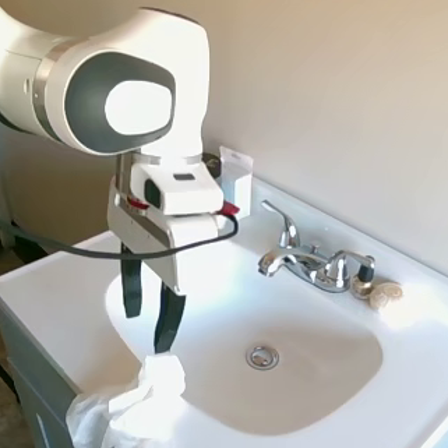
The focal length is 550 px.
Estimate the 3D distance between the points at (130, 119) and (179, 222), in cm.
10.8
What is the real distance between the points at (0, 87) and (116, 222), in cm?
21.1
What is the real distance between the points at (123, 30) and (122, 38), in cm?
1.7
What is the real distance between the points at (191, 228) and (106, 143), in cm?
11.4
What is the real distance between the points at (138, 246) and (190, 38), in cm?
22.4
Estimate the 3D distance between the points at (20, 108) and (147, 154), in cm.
12.2
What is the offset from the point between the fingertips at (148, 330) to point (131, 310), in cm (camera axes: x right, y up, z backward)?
-2.5, 2.0, -2.6
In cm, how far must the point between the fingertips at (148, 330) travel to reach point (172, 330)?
5.9
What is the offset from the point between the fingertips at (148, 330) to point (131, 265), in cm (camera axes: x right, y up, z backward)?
-2.0, 7.5, -0.4
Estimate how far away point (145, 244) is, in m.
0.58
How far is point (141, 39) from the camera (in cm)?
47.8
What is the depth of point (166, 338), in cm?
60.1
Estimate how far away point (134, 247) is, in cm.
61.1
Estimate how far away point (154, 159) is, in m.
0.53
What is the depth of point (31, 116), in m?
0.48
